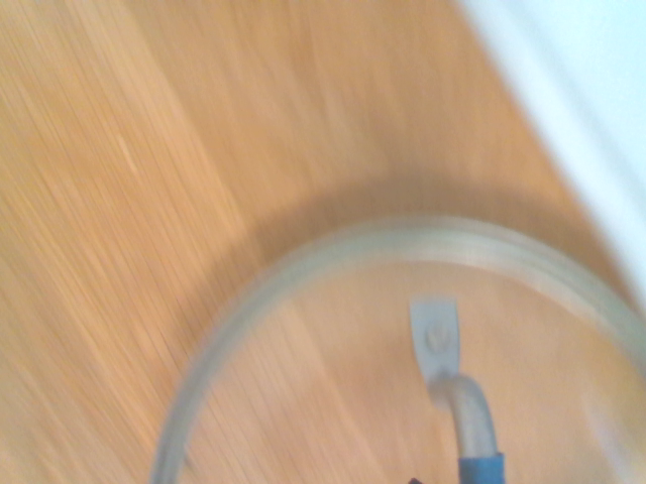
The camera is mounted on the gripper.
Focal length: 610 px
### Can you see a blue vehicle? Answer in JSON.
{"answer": false}

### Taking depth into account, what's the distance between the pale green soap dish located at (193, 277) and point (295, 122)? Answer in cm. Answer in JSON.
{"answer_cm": null}

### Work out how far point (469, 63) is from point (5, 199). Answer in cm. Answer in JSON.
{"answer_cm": 17.1}

